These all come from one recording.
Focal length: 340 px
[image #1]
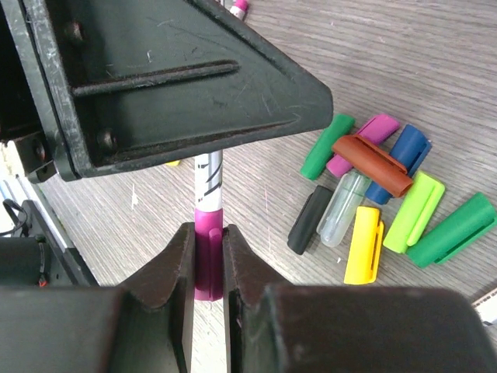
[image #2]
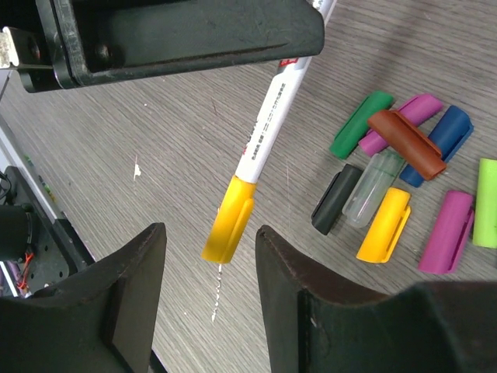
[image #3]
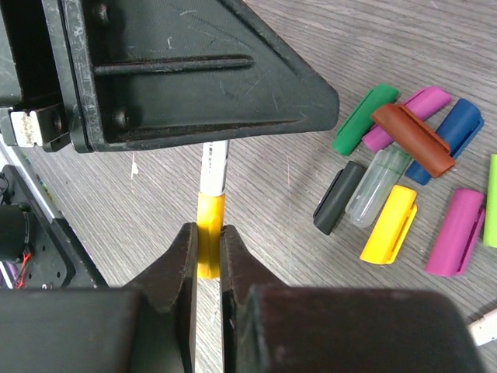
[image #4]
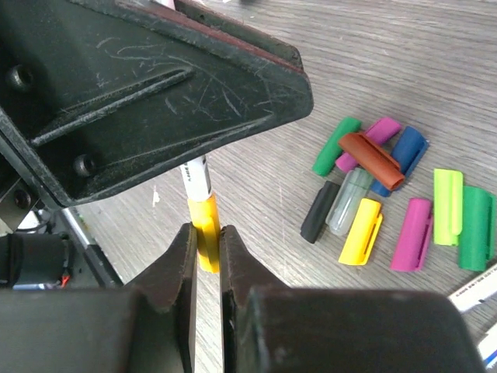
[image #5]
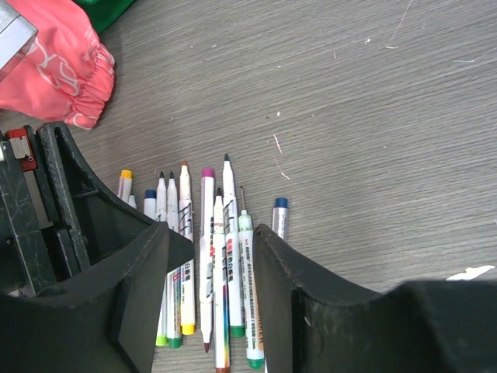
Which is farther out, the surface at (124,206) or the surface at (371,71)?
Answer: surface at (371,71)
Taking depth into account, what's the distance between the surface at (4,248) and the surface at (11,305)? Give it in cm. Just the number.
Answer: 12.8
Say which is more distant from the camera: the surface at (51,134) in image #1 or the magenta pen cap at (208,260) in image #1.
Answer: magenta pen cap at (208,260) in image #1
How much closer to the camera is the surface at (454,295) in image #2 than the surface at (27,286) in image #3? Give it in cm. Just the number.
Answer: 30.4
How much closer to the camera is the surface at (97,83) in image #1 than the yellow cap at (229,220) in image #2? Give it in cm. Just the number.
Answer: 4.9
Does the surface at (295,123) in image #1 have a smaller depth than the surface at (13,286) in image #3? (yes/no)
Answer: Yes.
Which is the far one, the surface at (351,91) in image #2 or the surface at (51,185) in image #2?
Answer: surface at (51,185) in image #2
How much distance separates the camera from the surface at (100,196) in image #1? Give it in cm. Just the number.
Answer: 34.4
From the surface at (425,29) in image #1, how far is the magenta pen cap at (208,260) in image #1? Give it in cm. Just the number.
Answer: 16.6
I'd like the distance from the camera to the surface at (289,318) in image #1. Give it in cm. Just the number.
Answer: 3.4
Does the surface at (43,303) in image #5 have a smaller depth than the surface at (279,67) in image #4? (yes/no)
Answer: Yes.
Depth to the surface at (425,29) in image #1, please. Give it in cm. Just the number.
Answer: 18.6
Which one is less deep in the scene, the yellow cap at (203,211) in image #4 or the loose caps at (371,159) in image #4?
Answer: yellow cap
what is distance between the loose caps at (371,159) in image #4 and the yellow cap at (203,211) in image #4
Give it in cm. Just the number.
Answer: 11.4
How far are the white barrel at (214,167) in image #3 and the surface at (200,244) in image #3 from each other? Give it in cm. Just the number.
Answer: 2.8
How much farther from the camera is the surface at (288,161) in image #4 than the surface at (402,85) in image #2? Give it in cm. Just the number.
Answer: 5.9
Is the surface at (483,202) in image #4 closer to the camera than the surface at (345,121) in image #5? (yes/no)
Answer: Yes.
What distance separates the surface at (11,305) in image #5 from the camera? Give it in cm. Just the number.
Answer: 3.8
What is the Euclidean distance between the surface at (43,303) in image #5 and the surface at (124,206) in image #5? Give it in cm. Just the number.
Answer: 14.6
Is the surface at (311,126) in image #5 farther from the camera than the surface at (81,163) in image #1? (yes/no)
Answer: Yes.
